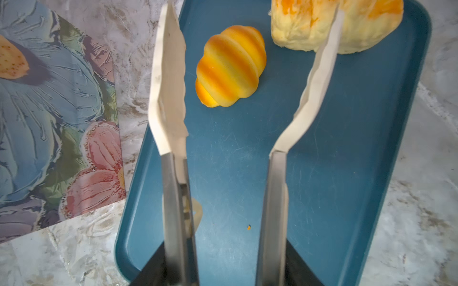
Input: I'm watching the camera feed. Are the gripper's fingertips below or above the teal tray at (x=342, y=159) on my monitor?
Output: below
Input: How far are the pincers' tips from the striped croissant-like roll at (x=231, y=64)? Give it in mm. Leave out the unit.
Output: 134
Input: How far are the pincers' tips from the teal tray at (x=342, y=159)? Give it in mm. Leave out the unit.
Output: 150
